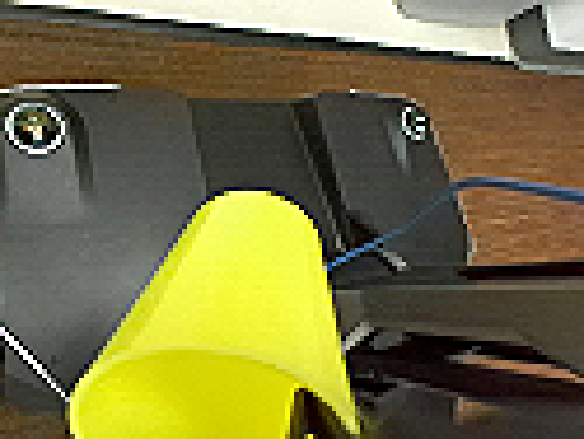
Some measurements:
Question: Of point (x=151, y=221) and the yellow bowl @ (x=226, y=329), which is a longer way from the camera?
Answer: Point (x=151, y=221).

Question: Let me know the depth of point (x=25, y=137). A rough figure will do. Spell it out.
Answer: Forty-one centimetres.

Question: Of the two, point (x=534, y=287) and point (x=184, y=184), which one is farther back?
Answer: Point (x=184, y=184).

